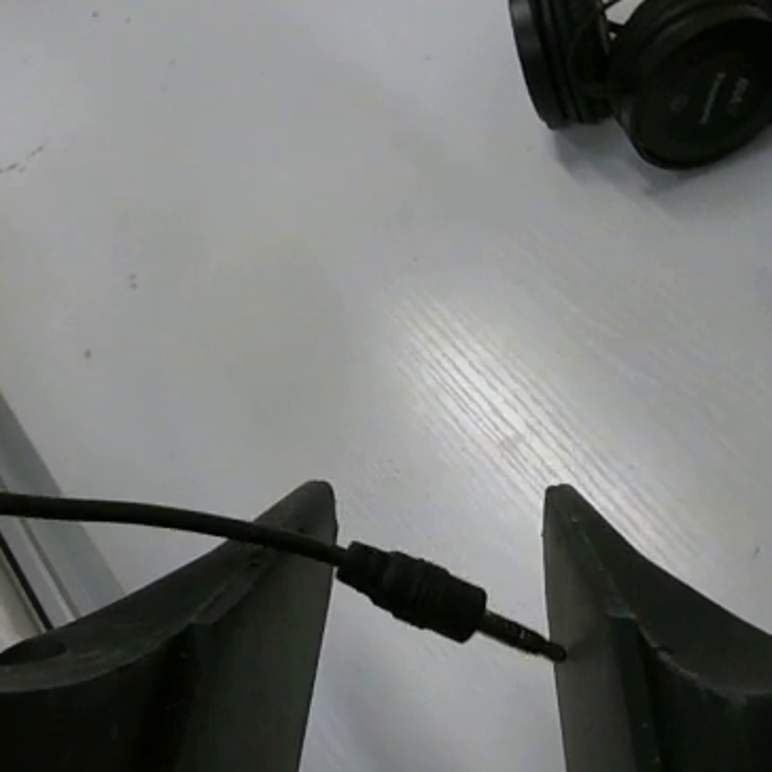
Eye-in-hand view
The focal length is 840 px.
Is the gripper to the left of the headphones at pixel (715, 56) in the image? Yep.
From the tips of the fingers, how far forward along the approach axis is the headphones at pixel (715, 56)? Around 20.1 cm.
